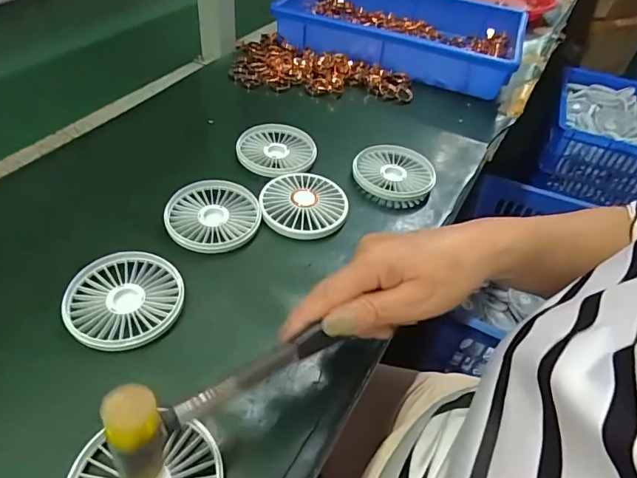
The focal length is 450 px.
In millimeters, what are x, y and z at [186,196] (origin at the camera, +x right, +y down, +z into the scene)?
(-129, -42, 429)

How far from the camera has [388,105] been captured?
2.022 ft

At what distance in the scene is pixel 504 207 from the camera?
1.108 meters

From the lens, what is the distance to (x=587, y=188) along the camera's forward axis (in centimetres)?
138.7

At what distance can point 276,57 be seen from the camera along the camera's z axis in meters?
0.634

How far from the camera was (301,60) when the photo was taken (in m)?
0.630

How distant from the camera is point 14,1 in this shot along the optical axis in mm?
710

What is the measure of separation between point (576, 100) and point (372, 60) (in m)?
1.109

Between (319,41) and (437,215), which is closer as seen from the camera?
(437,215)

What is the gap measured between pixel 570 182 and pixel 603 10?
144.6 centimetres

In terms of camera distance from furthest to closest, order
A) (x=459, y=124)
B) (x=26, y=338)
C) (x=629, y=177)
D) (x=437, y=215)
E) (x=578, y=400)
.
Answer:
(x=629, y=177) > (x=459, y=124) > (x=437, y=215) > (x=26, y=338) > (x=578, y=400)

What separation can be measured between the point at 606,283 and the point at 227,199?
31.9 centimetres

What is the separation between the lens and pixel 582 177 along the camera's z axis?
1.373 metres

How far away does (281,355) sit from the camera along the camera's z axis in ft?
0.881

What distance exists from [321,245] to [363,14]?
575 mm

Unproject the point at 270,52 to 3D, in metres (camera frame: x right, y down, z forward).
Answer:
(-0.072, -0.276, 0.652)

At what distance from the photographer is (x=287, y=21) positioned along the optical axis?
0.648m

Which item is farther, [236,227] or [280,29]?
[280,29]

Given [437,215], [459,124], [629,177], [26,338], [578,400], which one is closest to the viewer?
[578,400]

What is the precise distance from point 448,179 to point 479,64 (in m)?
0.213

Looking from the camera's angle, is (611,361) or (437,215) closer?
(611,361)

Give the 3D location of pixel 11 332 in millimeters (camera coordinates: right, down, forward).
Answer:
(-234, 71, 330)

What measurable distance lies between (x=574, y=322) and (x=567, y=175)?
1304 mm
